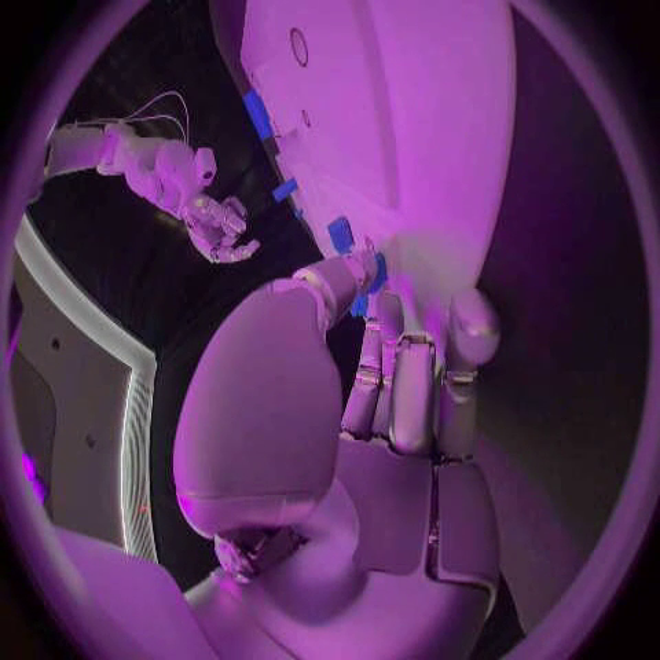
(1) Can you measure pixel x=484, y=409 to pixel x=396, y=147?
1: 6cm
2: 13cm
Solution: 2: 13cm
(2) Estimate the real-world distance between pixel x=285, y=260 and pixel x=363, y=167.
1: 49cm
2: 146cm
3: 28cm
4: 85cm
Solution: 4: 85cm
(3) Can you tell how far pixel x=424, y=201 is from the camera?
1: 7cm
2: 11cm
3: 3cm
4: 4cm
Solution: 1: 7cm
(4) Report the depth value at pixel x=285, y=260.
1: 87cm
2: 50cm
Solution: 1: 87cm
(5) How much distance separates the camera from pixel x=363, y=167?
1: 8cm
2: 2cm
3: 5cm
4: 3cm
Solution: 1: 8cm
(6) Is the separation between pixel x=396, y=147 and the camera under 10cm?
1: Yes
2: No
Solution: 1: Yes
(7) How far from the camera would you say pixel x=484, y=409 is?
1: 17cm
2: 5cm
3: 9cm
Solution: 3: 9cm
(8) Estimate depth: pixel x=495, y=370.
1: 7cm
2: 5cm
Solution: 1: 7cm
